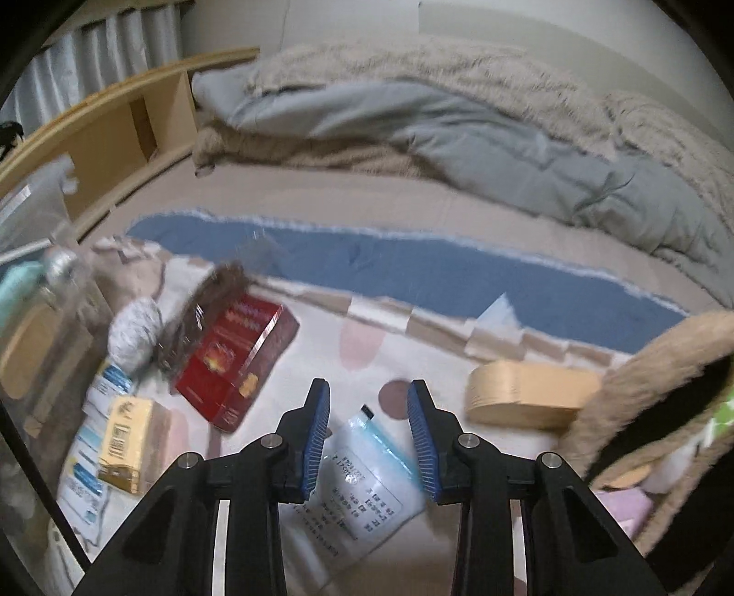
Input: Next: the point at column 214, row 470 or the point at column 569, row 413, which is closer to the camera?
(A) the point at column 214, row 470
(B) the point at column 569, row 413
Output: A
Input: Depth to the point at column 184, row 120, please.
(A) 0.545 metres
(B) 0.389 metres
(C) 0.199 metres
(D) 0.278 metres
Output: A
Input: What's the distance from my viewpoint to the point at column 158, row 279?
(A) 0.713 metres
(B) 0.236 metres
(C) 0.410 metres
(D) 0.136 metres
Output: B
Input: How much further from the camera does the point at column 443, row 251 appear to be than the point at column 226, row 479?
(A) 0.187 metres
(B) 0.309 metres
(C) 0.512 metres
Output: A
